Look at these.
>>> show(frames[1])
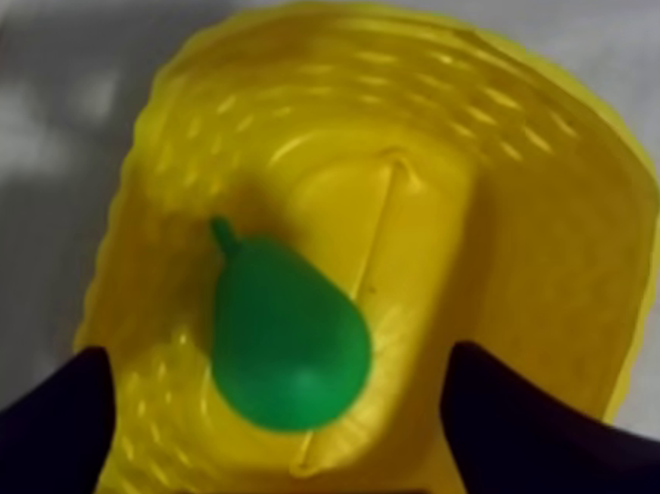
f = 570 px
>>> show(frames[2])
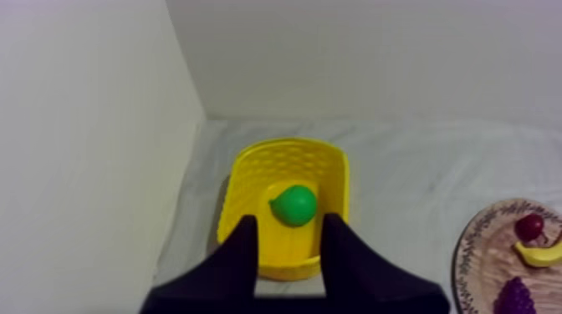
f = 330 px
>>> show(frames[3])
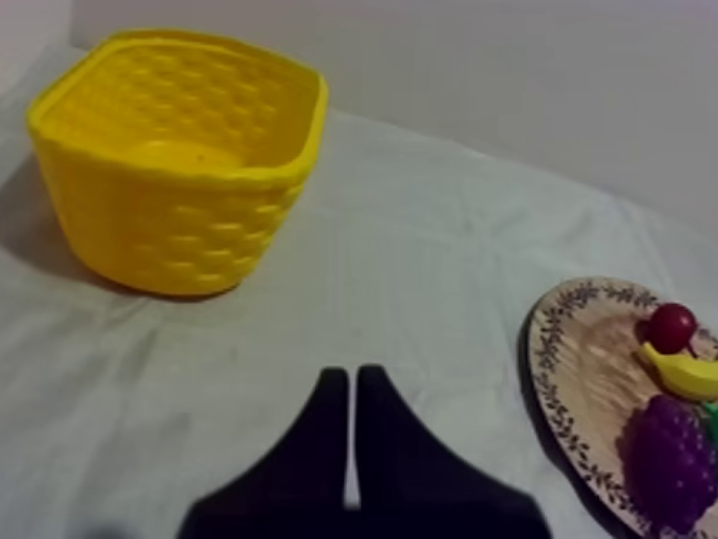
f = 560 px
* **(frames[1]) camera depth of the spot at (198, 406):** 27.7 centimeters
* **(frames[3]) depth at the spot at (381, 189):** 56.0 centimeters
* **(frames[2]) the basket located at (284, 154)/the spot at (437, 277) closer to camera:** the spot at (437, 277)
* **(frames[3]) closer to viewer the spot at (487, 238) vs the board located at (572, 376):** the board located at (572, 376)
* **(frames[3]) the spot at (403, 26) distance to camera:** 61.3 centimeters
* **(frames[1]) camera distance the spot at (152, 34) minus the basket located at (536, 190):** 4.3 centimeters
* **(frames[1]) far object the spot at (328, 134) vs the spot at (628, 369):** the spot at (328, 134)
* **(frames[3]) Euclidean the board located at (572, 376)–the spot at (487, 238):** 18.1 centimeters
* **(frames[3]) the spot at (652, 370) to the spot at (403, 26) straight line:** 46.8 centimeters
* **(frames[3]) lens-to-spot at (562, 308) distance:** 48.5 centimeters
